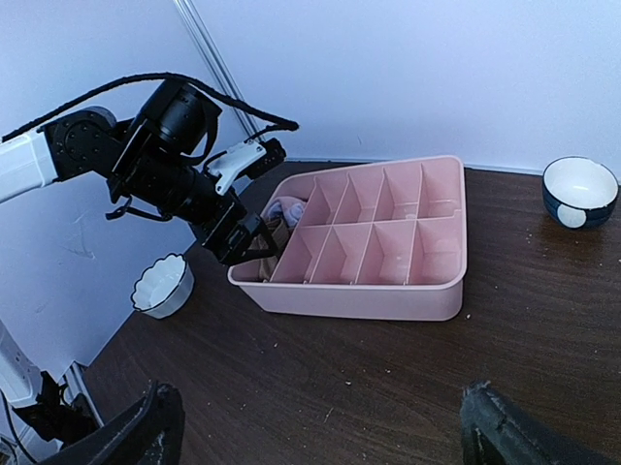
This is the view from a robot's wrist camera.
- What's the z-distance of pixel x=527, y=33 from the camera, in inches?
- 14 in
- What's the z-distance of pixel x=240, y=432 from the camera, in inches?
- 14 in
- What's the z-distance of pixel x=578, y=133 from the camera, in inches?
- 15 in
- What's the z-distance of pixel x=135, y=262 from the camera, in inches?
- 26 in
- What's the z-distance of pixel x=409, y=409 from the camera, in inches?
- 12 in
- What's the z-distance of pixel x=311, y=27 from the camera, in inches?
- 21 in
